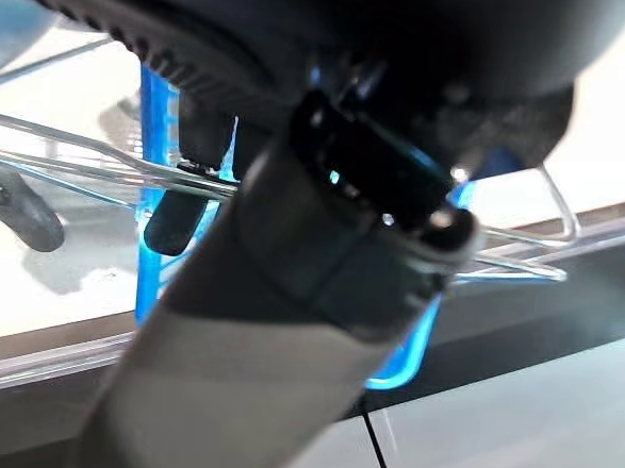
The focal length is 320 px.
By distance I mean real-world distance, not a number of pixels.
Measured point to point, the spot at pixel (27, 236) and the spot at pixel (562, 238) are 91.0 centimetres apart.
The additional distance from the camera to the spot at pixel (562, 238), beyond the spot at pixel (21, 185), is 7.5 centimetres.
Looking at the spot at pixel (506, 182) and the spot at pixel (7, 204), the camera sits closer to the spot at pixel (7, 204).
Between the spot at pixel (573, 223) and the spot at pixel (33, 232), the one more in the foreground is the spot at pixel (33, 232).
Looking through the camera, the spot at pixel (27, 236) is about 52.5 centimetres away.
